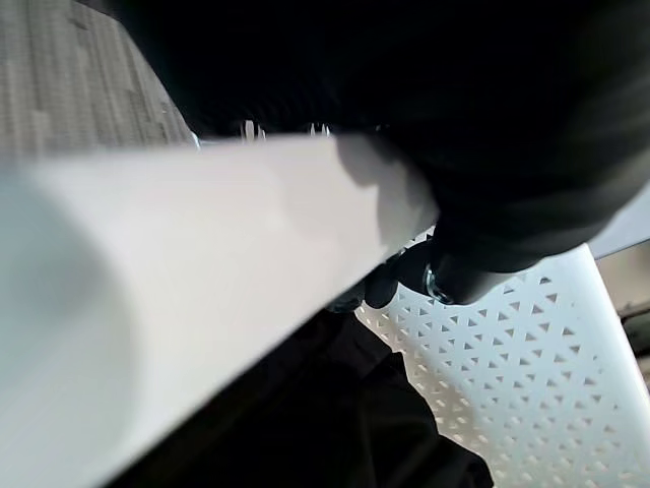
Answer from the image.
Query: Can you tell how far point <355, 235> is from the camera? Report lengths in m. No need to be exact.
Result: 0.07
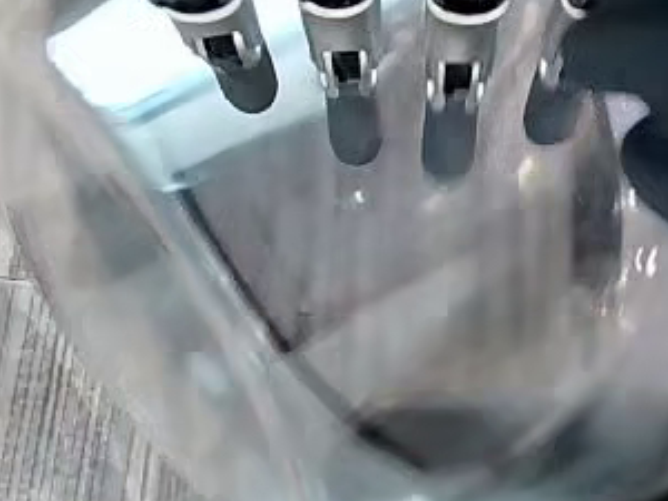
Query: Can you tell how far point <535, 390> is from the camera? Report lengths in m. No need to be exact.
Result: 0.26
